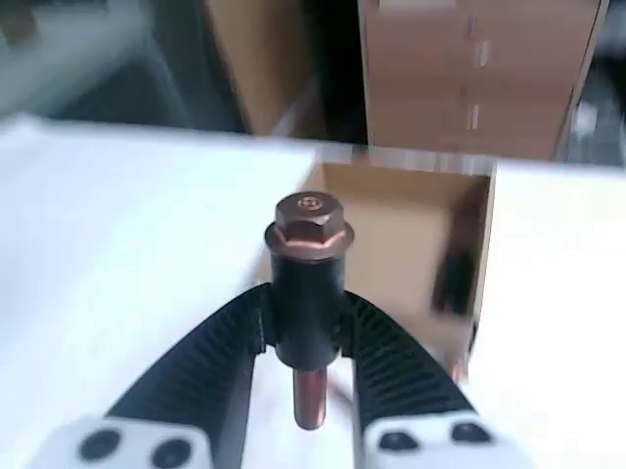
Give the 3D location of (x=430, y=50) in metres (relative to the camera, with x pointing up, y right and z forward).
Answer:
(0.451, 0.265, 1.081)

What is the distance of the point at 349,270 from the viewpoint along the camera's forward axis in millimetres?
371

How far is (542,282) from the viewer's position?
0.337m

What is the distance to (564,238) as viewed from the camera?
363 mm

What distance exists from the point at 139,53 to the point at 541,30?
2.983ft

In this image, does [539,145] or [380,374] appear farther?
[539,145]

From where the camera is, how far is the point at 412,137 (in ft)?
4.250

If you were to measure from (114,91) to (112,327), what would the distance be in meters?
0.867

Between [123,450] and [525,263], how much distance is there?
34.1 cm

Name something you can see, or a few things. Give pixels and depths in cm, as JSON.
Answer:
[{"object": "bolt", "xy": [310, 230], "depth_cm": 11.1}, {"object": "sleeve", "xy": [305, 294], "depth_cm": 11.9}]

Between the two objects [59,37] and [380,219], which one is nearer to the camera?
[380,219]

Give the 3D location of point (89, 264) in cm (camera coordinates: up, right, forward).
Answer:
(-2.8, -22.2, 42.3)

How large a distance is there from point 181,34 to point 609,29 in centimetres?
156.8

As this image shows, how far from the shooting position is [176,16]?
1.095 m

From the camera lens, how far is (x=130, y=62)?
1.059 meters

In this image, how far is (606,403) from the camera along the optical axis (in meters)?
0.270

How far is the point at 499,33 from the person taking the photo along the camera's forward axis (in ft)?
3.303

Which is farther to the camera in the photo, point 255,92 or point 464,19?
point 255,92
